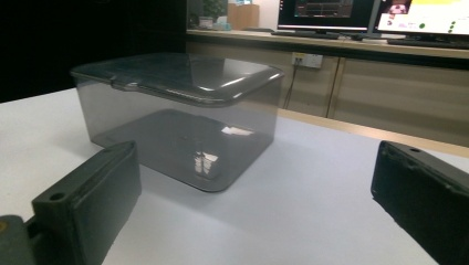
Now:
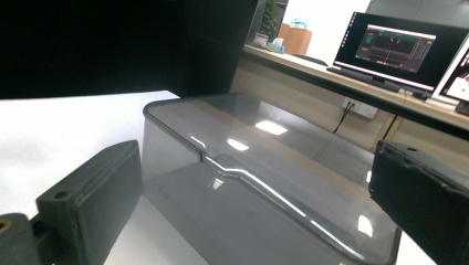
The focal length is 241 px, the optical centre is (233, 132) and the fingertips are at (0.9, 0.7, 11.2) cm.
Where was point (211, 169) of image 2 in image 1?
[120, 89]
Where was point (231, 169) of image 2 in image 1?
[131, 83]
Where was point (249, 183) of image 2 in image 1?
[144, 87]
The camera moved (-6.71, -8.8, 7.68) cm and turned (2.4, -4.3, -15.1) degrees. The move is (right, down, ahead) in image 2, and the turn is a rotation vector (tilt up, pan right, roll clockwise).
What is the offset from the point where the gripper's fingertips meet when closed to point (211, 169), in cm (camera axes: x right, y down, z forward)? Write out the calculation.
Same point in image 1: (120, 89)
Lens distortion: small
Corrected for the turn = (120, 89) rotated by (-2.4, 4.3, 15.1) degrees = (155, 76)
Parallax in y = 76 − 169 = -93 px
Pixels from centre = 76 − 132 = -56 px
Depth = (focal length × move down − pixels from centre × move ahead) / parallax = (241 × (-8.8) − (-56) × 7.68) / (-93) = (-2120.8 − (-430.08)) / (-93) = -1690.72 / (-93) = 18.2 cm
Right of the camera = (x − centre x) × depth / focal length = (211 − 233) × 18.2 / 241 = -1.7 cm
Down from the camera = (y − centre y) × depth / focal length = (169 − 132) × 18.2 / 241 = 2.8 cm
Offset = (right, down, depth) − fingertips = (-1.7, 2.8, 18.2) − (0.9, 0.7, 11.2) = (-2.6, 2.1, 7.0) cm
Between the fingers? no
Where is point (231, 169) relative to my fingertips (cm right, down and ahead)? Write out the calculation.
Same point in image 1: (131, 83)
Lens distortion: small
Corrected for the turn = (131, 83) rotated by (-2.4, 4.3, 15.1) degrees = (167, 73)
Parallax in y = 73 − 169 = -96 px
Pixels from centre = 73 − 132 = -59 px
Depth = (focal length × move down − pixels from centre × move ahead) / parallax = (241 × (-8.8) − (-59) × 7.68) / (-96) = (-2120.8 − (-453.12)) / (-96) = -1667.68 / (-96) = 17.4 cm
Right of the camera = (x − centre x) × depth / focal length = (231 − 233) × 17.4 / 241 = -0.1 cm
Down from the camera = (y − centre y) × depth / focal length = (169 − 132) × 17.4 / 241 = 2.7 cm
Offset = (right, down, depth) − fingertips = (-0.1, 2.7, 17.4) − (0.9, 0.7, 11.2) = (-1.0, 2.0, 6.2) cm
Between the fingers? no
